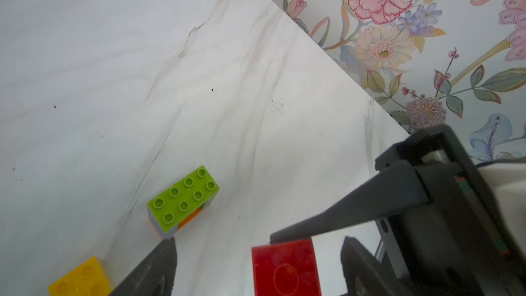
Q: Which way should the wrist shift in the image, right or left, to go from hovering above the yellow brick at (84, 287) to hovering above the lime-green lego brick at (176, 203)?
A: right
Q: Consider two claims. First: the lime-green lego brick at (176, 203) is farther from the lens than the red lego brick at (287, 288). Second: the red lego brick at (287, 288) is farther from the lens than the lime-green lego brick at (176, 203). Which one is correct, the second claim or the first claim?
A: the first claim
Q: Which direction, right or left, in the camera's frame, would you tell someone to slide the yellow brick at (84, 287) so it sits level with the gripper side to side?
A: right
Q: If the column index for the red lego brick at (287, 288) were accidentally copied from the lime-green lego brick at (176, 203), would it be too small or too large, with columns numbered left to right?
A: too small
